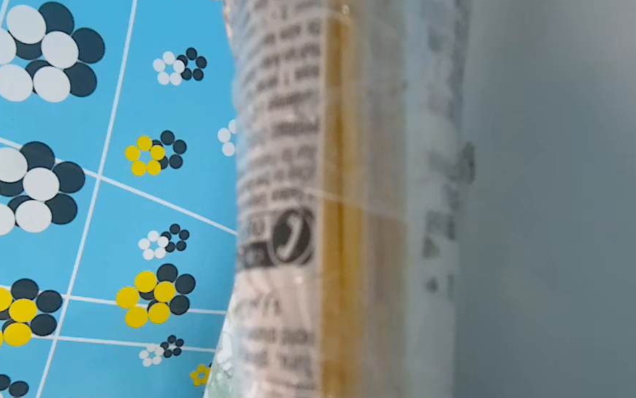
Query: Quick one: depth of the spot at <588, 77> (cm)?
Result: 8.9 centimeters
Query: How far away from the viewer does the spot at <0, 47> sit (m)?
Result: 0.528 meters
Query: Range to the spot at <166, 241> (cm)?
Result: 64.1 centimeters
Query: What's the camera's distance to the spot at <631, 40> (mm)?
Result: 84 millimeters
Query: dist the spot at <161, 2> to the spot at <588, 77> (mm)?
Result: 585 millimeters
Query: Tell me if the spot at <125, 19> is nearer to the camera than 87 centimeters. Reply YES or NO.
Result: YES
